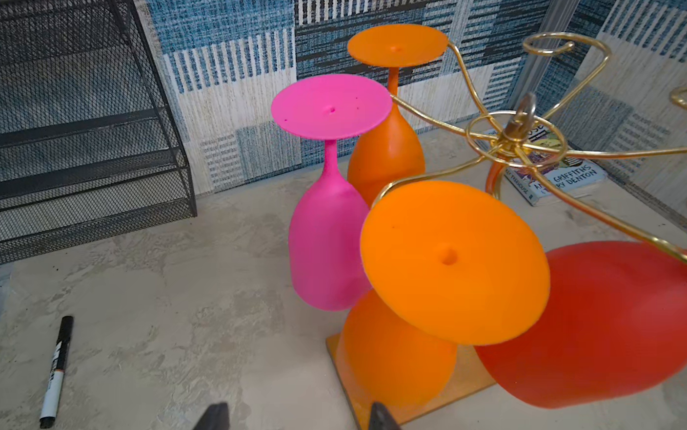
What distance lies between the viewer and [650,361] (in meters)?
0.198

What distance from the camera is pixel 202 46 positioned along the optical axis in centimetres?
50.0

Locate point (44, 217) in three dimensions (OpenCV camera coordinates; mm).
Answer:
(-520, 3, 497)

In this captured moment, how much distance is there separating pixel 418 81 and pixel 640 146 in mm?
427

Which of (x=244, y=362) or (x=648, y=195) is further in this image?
(x=648, y=195)

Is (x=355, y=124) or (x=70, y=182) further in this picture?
(x=70, y=182)

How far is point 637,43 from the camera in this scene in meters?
0.686

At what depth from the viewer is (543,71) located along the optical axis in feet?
2.776

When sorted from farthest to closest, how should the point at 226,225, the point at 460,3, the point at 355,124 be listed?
the point at 460,3 → the point at 226,225 → the point at 355,124

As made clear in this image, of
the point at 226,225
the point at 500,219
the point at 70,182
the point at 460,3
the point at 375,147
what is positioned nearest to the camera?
the point at 500,219

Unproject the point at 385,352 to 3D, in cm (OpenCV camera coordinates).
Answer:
(2.3, 7.8, 20.0)

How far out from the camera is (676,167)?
2.245 ft

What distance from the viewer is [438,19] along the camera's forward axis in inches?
26.49

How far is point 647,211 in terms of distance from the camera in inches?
26.59

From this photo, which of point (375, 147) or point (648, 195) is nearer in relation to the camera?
point (375, 147)

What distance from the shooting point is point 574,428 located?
1.378ft

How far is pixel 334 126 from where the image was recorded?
0.196 m

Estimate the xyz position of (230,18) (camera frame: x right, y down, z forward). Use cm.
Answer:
(-17.6, -28.0, 49.6)

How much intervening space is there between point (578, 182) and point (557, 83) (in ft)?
0.892

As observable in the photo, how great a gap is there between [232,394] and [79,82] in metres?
0.476

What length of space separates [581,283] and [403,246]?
0.134 m

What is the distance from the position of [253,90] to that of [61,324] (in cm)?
47.1

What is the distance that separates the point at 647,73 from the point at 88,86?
0.946 meters
